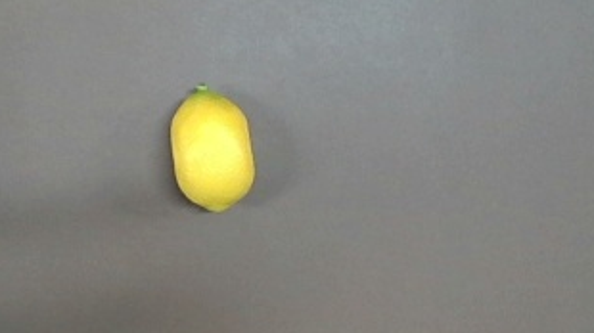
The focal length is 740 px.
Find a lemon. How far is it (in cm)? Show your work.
Position in the image: (211, 150)
Edge pixels: (204, 84), (219, 212)
Span in the image = √((219 - 204)² + (212 - 84)²) = 129 px
Actual span ≈ 9.4 cm
Depth = focal length · actual span / span in the image = 740 · 9.4 / 129 = 53.9 cm
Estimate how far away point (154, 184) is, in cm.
57.7
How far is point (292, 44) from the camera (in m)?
0.565
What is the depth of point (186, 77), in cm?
56.6
